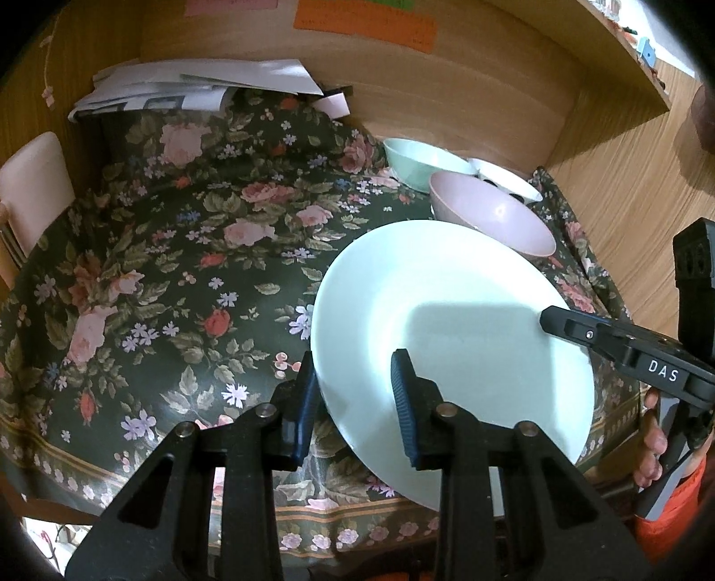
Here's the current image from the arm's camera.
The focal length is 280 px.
Range to the point at (397, 453)?
Answer:
From where the picture was taken, the point at (397, 453) is about 9.3 centimeters away.
How far off is the point at (305, 199) from whoever took this picture?
Answer:
The z-distance from the camera to the point at (305, 199) is 28.7 centimeters.
Can you tell how far the point at (481, 368) is from the camera?
Answer:
As far as I can tell, the point at (481, 368) is 14.4 centimeters from the camera.
How far does the point at (481, 368) sit from the point at (158, 413)?
Answer:
A straight line from the point at (158, 413) to the point at (481, 368) would be 19.4 centimeters long.
Find the distance between the point at (158, 413) and the camera.
Answer:
From where the picture was taken, the point at (158, 413) is about 11.8 centimeters away.
Can you tell how far the point at (222, 230) is from the camera?
Answer:
As far as I can tell, the point at (222, 230) is 23.2 centimeters from the camera.
